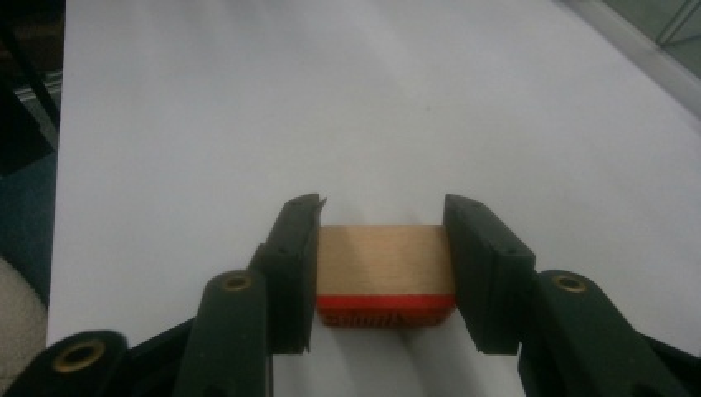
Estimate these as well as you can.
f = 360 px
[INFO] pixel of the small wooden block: x=386, y=262
